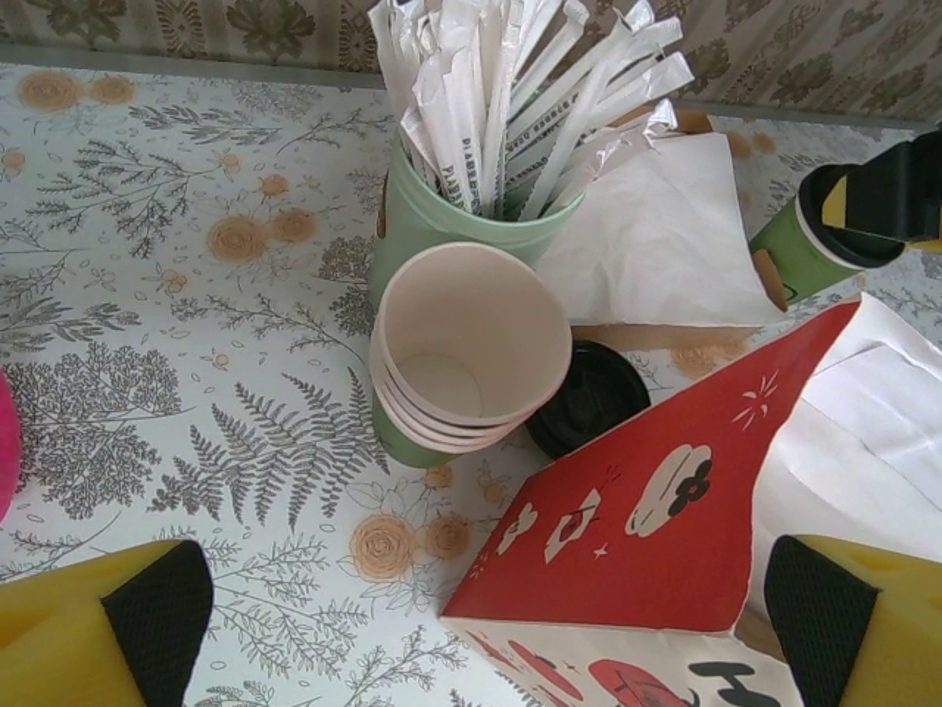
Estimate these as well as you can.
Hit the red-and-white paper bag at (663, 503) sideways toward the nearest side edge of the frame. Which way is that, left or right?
right
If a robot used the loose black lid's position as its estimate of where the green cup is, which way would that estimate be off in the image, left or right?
left
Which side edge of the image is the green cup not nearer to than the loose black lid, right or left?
left
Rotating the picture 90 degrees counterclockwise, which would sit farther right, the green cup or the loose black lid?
the loose black lid
